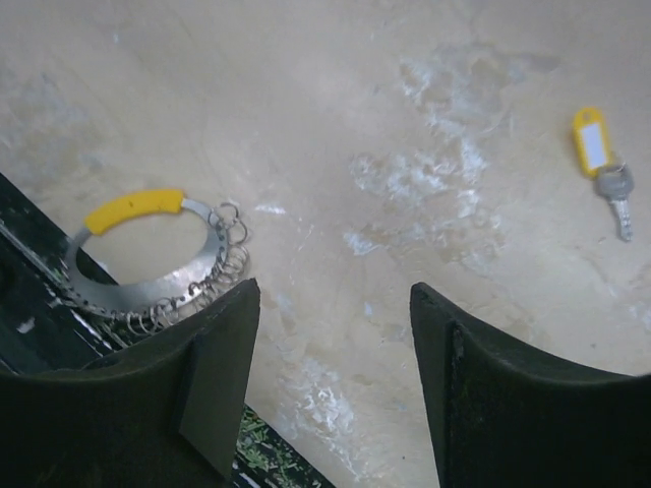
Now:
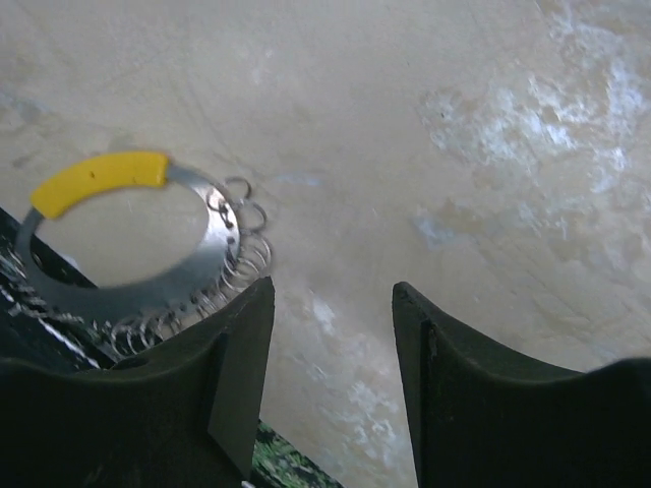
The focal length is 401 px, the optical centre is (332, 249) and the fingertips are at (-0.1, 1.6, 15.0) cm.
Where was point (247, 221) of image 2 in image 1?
[234, 236]
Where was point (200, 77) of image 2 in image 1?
[210, 145]
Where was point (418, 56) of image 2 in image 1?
[347, 135]
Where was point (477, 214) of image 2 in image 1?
[387, 231]
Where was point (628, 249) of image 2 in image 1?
[486, 253]
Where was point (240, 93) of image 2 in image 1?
[235, 154]
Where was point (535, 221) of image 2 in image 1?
[425, 235]
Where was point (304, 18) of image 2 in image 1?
[277, 113]
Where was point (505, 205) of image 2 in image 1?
[405, 225]
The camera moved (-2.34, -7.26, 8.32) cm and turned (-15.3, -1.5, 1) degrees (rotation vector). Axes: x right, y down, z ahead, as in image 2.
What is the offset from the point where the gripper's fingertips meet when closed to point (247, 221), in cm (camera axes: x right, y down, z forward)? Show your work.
Same point in image 1: (234, 236)
Lens distortion: small
Without the rotation = (234, 236) rotated by (15.3, 1.5, -1) degrees = (240, 127)
Parallax in y = 127 - 221 = -94 px
Pixels from centre = 127 - 249 = -122 px
Depth = (focal length × move down - pixels from centre × move ahead) / parallax = (401 × (-7.26) - (-122) × 8.32) / (-94) = (-2911.26 - (-1015.04)) / (-94) = -1896.22 / (-94) = 20.2 cm
Right of the camera = (x - centre x) × depth / focal length = (247 - 332) × 20.2 / 401 = -4.3 cm
Down from the camera = (y - centre y) × depth / focal length = (221 - 249) × 20.2 / 401 = -1.4 cm
From the fingertips = (right, down, depth) - fingertips = (-4.3, -1.4, 20.2) - (-0.1, 1.6, 15.0) = (-4.2, -3.0, 5.2) cm
If I closed now, would that point be between the fingertips? no
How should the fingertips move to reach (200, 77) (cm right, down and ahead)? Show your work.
Same point in image 1: (210, 145)
Lens distortion: small
Without the rotation = (210, 145) rotated by (15.3, 1.5, -1) degrees = (205, 23)
Parallax in y = 23 - 77 = -54 px
Pixels from centre = 23 - 249 = -226 px
Depth = (focal length × move down - pixels from centre × move ahead) / parallax = (401 × (-7.26) - (-226) × 8.32) / (-54) = (-2911.26 - (-1880.32)) / (-54) = -1030.94 / (-54) = 19.1 cm
Right of the camera = (x - centre x) × depth / focal length = (200 - 332) × 19.1 / 401 = -6.3 cm
Down from the camera = (y - centre y) × depth / focal length = (77 - 249) × 19.1 / 401 = -8.2 cm
From the fingertips = (right, down, depth) - fingertips = (-6.3, -8.2, 19.1) - (-0.1, 1.6, 15.0) = (-6.2, -9.8, 4.1) cm
If I closed now, would that point be between the fingertips? no
